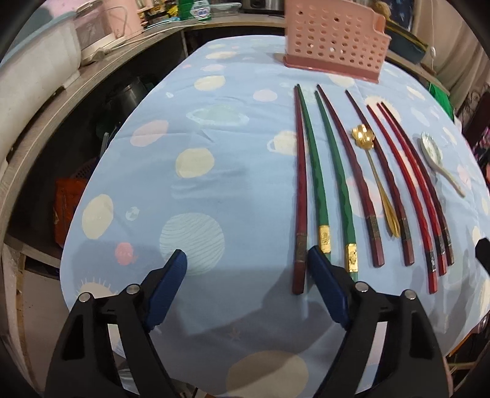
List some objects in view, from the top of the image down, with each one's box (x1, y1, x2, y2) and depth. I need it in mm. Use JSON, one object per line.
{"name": "metal pot", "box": [110, 77, 148, 122], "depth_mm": 411}
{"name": "green chopstick", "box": [297, 84, 331, 259], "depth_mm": 120}
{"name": "dark red chopstick", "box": [317, 84, 385, 267], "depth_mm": 108}
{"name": "dark red chopstick", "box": [292, 86, 307, 295], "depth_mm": 118}
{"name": "green chopstick", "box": [315, 91, 358, 282], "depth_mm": 107}
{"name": "gold spoon", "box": [352, 124, 401, 238], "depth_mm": 158}

